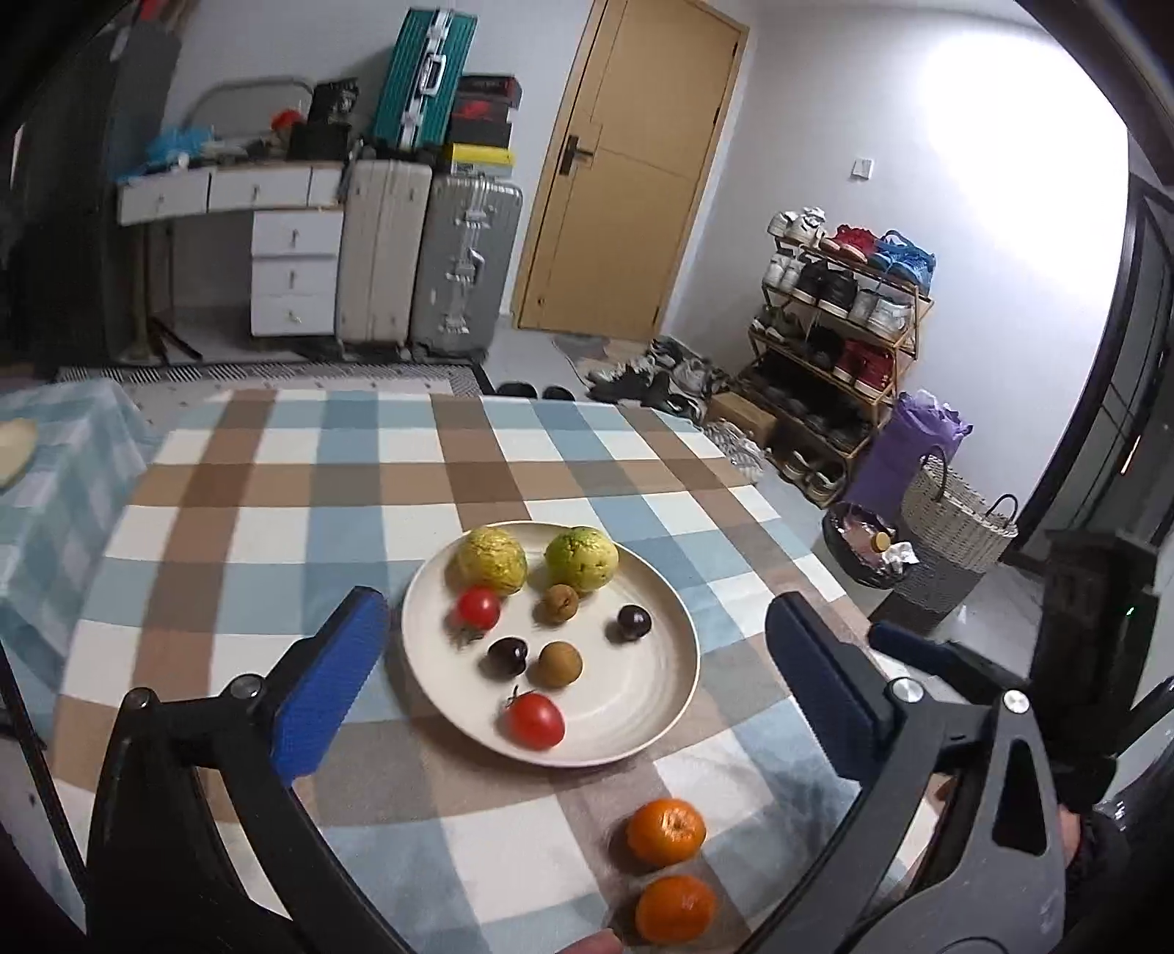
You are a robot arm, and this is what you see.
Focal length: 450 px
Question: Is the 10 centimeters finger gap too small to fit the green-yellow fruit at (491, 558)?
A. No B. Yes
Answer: A. No

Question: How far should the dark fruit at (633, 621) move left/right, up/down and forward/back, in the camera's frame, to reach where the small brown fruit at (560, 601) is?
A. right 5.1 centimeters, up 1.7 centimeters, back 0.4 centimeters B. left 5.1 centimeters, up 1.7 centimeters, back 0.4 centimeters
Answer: B. left 5.1 centimeters, up 1.7 centimeters, back 0.4 centimeters

